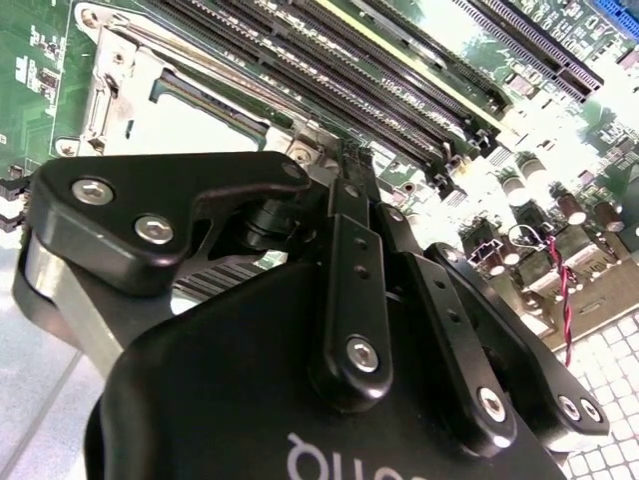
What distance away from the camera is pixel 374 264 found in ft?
0.310

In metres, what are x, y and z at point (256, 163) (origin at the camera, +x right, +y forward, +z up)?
(-0.017, 0.111, 0.021)

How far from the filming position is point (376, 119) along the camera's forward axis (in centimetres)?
14.2

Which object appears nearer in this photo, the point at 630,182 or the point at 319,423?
the point at 319,423

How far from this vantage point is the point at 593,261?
0.160 metres

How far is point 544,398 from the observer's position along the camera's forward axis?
90 mm

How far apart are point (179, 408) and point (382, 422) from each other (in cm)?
3.4

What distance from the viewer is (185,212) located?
0.083 m

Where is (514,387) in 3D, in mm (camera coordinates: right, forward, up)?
(49, 98, -37)

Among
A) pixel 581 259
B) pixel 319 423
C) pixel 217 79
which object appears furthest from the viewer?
pixel 581 259

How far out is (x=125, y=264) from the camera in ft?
0.229

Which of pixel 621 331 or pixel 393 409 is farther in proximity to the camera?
pixel 621 331

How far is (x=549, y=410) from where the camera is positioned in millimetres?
87

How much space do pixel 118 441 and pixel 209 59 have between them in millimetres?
120

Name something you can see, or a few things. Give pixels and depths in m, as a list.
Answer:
- pale square (201,124): 0.142 m

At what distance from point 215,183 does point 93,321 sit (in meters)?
0.041

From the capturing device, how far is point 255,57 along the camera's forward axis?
13.1cm

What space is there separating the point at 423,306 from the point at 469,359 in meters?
0.016
